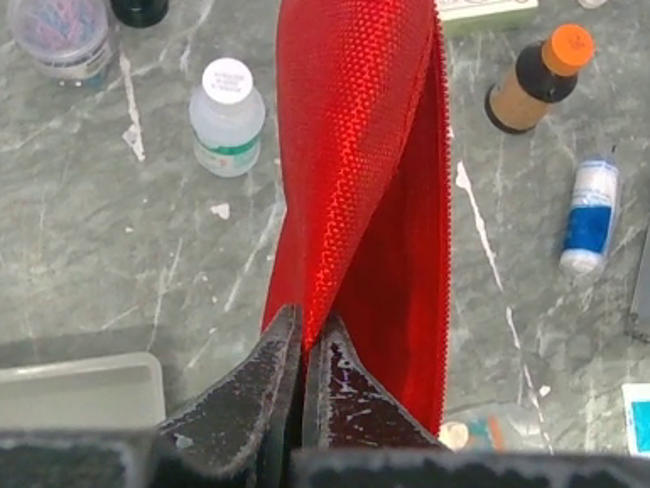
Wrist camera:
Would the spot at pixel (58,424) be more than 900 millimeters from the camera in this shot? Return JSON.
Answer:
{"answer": false}
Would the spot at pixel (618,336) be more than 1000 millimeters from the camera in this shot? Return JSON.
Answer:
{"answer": false}
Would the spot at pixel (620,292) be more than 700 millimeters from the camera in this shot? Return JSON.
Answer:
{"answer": false}
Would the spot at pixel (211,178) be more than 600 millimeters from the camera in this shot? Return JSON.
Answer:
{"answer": false}
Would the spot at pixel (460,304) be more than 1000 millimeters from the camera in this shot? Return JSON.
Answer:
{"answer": false}
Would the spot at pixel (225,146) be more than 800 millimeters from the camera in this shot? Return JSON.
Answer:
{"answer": false}
